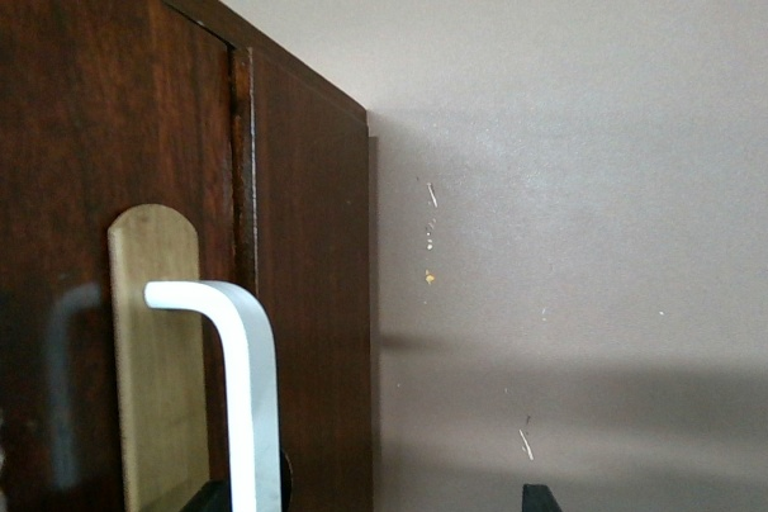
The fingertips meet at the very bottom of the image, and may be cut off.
- how far do my fingers have to go to hit the handle at x=241, y=322, each way
Give it in centimetres. Format: JSON Count right and down and forward as positive.
- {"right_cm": -3.2, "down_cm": -6.2, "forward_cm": -3.5}
